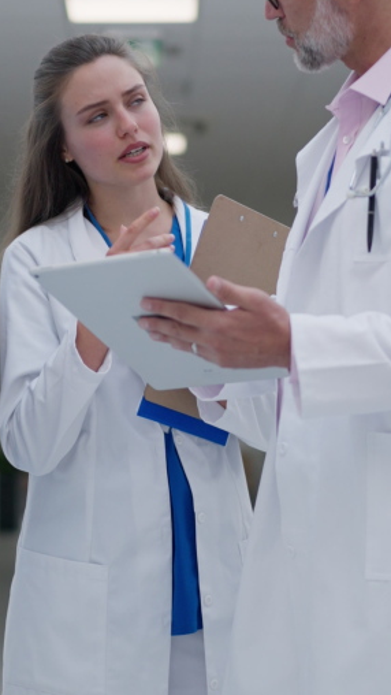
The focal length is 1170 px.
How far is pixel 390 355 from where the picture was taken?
4.08 ft

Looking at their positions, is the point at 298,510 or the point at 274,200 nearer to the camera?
the point at 298,510

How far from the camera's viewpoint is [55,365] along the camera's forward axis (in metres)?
1.65

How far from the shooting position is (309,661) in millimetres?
1365

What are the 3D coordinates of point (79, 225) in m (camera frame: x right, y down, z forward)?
(-0.19, -0.20, 1.90)

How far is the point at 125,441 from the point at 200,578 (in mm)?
229

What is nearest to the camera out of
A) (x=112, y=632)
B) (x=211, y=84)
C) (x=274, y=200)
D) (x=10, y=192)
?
(x=112, y=632)

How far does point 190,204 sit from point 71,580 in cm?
72

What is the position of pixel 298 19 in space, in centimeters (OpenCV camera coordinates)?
(13, -42, 152)

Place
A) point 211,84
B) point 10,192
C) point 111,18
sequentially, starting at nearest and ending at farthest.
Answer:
point 10,192 < point 111,18 < point 211,84

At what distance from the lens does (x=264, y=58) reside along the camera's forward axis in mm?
6149

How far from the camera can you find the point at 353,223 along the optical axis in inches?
54.9

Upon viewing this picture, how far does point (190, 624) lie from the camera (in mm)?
1718

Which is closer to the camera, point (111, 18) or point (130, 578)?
point (130, 578)

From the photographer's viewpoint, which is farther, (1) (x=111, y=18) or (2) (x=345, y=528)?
(1) (x=111, y=18)

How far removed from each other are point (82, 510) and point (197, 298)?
0.58 meters

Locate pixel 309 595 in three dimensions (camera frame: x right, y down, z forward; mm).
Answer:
(133, 290, 1365)

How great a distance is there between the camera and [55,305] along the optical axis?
71.5 inches

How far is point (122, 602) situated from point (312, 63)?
2.61 ft

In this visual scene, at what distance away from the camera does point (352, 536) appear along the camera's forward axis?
1.33 meters

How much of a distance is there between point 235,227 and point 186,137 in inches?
258

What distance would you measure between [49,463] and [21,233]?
0.45 meters

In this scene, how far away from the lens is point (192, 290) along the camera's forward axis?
3.96ft
